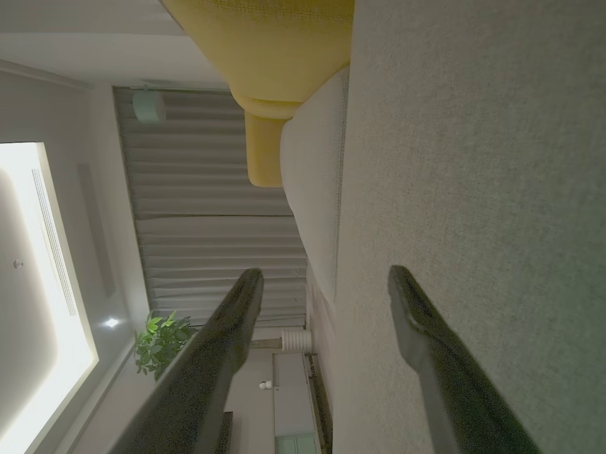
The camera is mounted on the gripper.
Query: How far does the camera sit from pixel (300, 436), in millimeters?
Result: 2369 millimeters
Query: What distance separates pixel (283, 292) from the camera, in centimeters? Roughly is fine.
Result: 440 centimeters
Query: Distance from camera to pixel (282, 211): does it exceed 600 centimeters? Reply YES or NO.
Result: NO
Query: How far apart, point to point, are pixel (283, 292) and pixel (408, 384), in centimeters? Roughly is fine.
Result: 429 centimeters
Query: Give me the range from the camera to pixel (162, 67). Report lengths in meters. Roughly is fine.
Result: 2.51 meters
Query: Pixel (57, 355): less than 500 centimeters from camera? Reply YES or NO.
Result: YES
